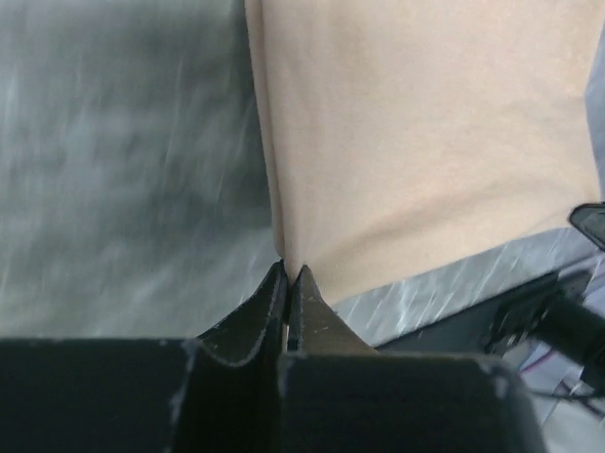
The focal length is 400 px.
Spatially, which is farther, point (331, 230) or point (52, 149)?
point (331, 230)

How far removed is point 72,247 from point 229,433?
124mm

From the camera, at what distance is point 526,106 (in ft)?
0.791

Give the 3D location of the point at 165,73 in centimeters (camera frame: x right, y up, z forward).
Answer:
(-4.8, 5.4, 14.2)

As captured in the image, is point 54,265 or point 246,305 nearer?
point 246,305

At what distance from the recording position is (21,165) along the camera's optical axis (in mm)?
130

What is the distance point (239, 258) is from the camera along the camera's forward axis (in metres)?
0.195

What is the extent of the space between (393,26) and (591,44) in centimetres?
17.5

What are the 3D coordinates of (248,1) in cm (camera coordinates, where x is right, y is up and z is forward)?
(-2.0, 8.2, 14.6)

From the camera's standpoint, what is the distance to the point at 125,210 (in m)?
0.155

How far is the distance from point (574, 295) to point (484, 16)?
0.430 meters

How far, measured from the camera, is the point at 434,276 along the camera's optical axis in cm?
30.4

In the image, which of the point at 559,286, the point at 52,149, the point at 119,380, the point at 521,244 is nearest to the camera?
the point at 119,380

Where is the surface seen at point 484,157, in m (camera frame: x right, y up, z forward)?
(0.107, 0.041, 0.233)

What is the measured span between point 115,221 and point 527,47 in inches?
9.41

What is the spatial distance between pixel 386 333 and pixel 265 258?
0.142m

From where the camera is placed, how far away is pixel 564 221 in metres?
0.256

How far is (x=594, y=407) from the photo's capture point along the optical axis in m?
0.661

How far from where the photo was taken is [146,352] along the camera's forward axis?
34 millimetres

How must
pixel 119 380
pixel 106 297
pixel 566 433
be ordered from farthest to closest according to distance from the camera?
pixel 566 433 → pixel 106 297 → pixel 119 380

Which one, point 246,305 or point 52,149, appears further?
point 52,149

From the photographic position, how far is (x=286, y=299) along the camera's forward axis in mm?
114

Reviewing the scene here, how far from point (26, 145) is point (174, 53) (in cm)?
5.7
